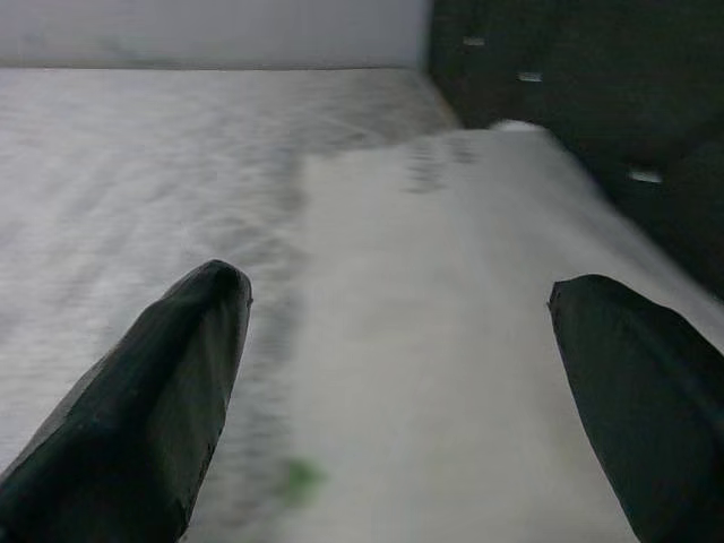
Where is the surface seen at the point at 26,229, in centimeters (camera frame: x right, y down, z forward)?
(-45.9, -5.3, 63.5)

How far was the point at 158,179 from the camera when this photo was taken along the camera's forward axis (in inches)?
29.88

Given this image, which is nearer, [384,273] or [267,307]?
[384,273]

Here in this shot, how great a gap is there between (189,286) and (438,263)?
0.27 metres

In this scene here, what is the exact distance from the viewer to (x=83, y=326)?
1.629ft

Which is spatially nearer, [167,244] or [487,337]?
[487,337]

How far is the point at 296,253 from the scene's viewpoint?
0.61 meters

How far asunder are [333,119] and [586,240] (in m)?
0.74

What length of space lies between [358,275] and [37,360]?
34.2 cm

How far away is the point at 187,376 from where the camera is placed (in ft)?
0.23

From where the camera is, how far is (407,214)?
39.9 cm

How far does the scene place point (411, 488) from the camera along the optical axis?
0.781 ft

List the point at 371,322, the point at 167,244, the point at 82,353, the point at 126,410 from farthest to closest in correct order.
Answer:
1. the point at 167,244
2. the point at 82,353
3. the point at 371,322
4. the point at 126,410

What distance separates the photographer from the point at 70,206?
2.242 feet

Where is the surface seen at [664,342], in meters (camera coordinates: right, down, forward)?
(0.047, 0.012, 0.071)

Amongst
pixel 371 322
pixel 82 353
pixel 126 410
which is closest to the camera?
pixel 126 410

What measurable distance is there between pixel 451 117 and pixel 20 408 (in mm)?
874

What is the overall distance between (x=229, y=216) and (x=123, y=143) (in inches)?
13.88

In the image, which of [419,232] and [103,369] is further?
[419,232]

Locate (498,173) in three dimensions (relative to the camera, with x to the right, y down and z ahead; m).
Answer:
(0.126, -0.085, 0.421)

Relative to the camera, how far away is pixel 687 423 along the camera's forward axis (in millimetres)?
63

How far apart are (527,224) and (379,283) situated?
0.399ft

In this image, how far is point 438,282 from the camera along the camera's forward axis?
0.32 metres
